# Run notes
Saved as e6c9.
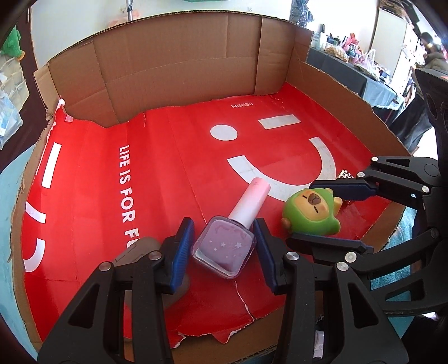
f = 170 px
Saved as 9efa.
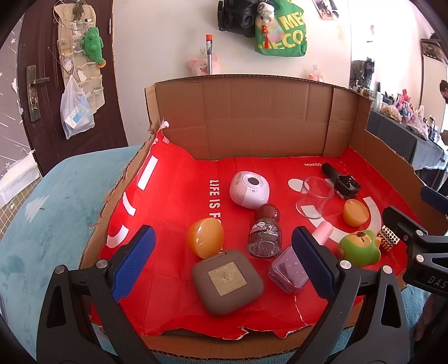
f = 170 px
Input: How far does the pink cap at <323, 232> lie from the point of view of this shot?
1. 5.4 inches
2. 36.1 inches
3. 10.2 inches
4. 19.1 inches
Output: 1
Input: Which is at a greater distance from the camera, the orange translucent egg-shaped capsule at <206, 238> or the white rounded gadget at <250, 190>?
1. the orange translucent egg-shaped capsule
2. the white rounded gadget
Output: 2
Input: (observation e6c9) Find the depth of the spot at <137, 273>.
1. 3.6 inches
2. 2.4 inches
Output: 2
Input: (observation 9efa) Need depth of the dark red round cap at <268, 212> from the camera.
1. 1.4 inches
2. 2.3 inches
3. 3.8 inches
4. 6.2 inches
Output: 4
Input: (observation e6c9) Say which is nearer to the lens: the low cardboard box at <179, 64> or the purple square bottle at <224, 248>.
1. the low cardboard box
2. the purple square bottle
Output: 2
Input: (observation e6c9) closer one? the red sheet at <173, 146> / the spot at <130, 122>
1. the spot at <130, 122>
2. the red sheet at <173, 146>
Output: 2
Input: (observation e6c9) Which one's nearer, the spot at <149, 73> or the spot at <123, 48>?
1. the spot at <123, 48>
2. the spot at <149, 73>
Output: 1
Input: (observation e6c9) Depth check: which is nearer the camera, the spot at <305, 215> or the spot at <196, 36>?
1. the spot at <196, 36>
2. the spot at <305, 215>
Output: 2
